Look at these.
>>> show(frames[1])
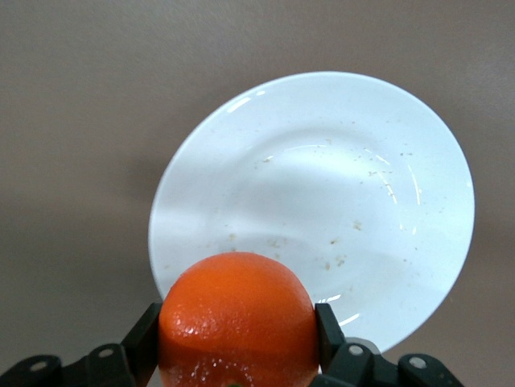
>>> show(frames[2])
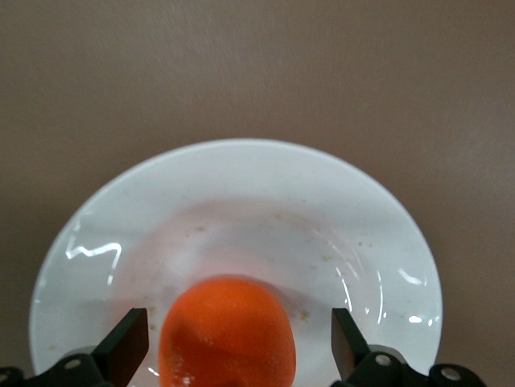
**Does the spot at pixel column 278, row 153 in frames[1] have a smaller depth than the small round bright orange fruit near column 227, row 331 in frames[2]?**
No

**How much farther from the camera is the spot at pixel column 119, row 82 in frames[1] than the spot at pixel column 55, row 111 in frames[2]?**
3.1 cm

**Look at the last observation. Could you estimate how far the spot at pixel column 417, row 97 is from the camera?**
About 18.2 cm

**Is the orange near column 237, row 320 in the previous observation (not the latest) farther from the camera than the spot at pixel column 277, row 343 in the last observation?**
No

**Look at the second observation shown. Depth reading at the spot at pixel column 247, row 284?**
About 16.9 cm

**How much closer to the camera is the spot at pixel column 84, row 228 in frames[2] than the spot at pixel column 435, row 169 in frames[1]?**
5.6 cm

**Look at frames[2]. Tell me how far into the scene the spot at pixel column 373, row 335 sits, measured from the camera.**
About 19.7 cm

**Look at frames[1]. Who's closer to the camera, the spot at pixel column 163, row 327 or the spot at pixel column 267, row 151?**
The spot at pixel column 163, row 327

